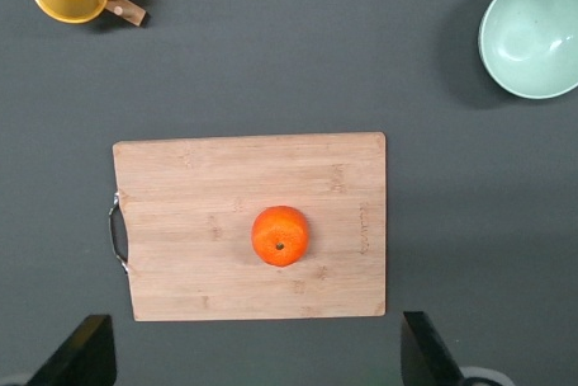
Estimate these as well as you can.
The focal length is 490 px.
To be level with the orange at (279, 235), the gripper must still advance 15.3 inches.
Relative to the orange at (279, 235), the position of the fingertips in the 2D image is lower.
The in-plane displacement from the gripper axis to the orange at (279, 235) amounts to 0.1 inches to the left and 2.3 inches down.
